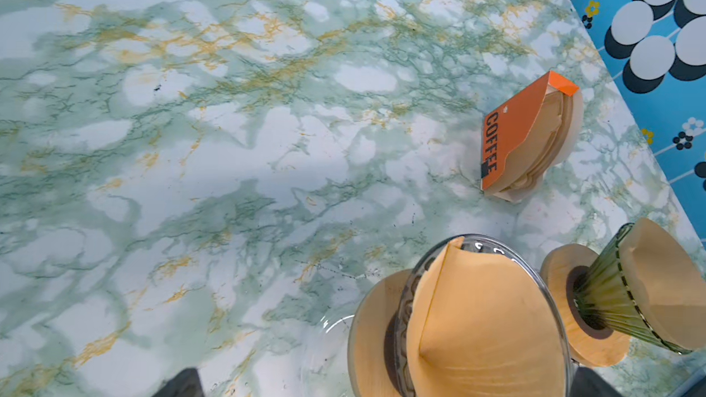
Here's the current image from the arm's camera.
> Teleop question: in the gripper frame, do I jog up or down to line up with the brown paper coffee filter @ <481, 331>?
In the end effector's frame, pointing straight at the brown paper coffee filter @ <481, 331> requires the gripper to move down.
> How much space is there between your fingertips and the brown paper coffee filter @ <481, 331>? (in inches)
roughly 6.1 in
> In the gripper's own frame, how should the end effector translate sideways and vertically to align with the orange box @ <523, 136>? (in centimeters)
To center the orange box @ <523, 136> on the tool axis, the gripper moves 16.7 cm right and 7.6 cm down.
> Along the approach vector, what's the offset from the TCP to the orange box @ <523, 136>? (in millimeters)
346 mm ahead.
